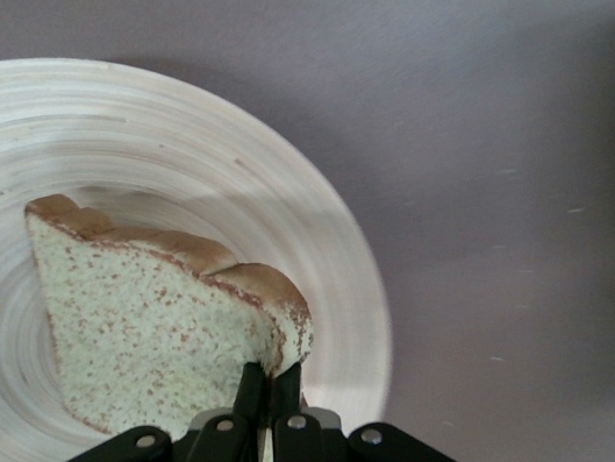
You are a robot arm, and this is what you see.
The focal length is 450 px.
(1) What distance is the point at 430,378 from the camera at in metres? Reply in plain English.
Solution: The depth is 0.296 m.
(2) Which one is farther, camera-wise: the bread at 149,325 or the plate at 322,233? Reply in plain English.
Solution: Looks like the plate.
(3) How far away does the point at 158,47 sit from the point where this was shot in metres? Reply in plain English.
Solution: Roughly 0.223 m from the viewpoint.
